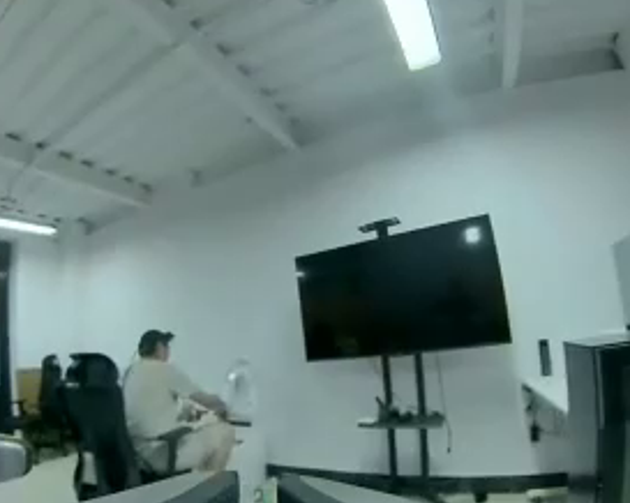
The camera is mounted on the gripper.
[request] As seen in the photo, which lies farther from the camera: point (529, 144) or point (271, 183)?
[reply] I'd go with point (271, 183).
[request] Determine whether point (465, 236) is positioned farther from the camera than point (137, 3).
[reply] Yep
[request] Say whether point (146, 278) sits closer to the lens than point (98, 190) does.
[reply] Nope
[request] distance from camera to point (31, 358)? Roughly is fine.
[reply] Somewhere near 4.9 m.
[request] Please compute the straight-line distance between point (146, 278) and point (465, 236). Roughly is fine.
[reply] Just about 4.6 m.
